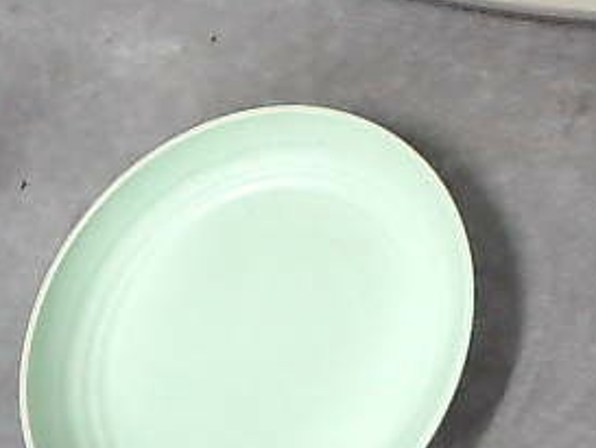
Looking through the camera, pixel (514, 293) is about 37.1 centimetres away.
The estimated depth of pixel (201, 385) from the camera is 40.2 centimetres.
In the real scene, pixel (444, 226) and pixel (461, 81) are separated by 8.1 centimetres, point to point.
